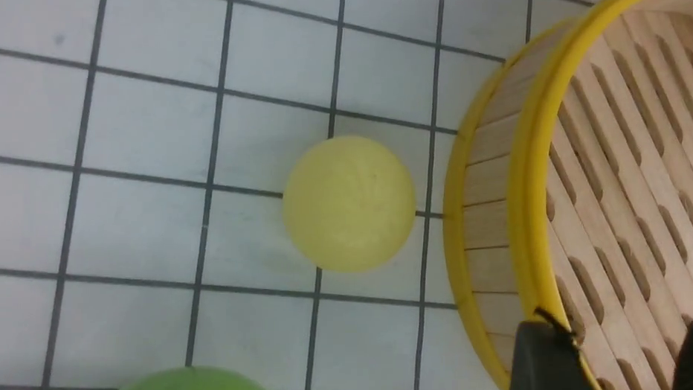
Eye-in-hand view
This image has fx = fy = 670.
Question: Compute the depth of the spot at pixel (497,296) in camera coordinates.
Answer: approximately 265 millimetres

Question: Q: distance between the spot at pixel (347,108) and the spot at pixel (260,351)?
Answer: approximately 109 millimetres

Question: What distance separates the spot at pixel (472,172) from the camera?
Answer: approximately 284 millimetres

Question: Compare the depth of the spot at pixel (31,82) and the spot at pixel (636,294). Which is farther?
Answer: the spot at pixel (636,294)

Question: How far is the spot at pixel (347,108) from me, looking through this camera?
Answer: approximately 292 millimetres

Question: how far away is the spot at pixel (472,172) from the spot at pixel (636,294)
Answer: approximately 93 millimetres

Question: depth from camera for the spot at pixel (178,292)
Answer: approximately 258 millimetres

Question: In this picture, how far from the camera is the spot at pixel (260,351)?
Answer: approximately 265 millimetres

